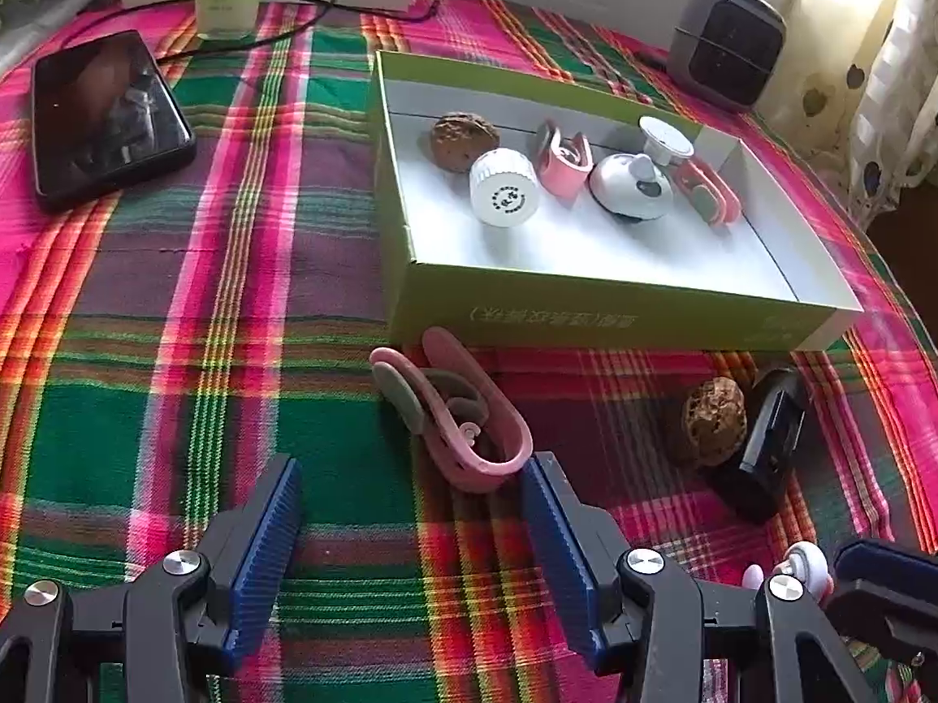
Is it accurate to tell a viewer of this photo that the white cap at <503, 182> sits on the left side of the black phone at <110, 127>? No.
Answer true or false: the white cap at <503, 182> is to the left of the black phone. False.
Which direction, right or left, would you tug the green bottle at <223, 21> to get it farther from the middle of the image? Left.
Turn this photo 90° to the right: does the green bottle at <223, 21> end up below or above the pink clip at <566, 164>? Above.
